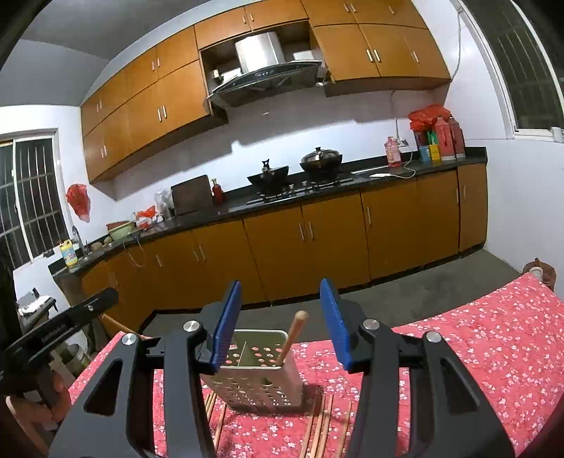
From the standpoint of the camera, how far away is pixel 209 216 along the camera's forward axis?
1461 mm

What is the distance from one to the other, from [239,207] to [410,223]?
1.157 m

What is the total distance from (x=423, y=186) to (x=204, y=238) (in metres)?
1.513

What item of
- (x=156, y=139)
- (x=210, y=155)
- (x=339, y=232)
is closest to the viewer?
(x=339, y=232)

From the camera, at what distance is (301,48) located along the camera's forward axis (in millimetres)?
1455

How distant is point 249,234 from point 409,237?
1.073 m

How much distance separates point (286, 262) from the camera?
142.4 cm

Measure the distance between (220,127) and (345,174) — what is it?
116.1cm

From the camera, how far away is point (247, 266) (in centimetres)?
145.4

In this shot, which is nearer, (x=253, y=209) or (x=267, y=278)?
(x=253, y=209)

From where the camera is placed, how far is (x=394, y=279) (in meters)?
1.422

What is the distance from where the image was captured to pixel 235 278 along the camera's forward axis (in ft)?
4.890

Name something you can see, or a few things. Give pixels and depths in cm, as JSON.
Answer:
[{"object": "perforated metal utensil holder", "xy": [254, 384], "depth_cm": 21.8}]

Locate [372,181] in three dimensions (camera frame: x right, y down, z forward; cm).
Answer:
(55.3, -29.0, 122.4)

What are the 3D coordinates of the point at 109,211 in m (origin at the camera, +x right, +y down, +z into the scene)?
(-1.981, -0.203, 1.920)

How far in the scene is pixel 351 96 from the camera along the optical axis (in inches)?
61.54

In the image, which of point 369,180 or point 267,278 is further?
point 267,278

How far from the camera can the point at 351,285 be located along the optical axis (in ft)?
4.729
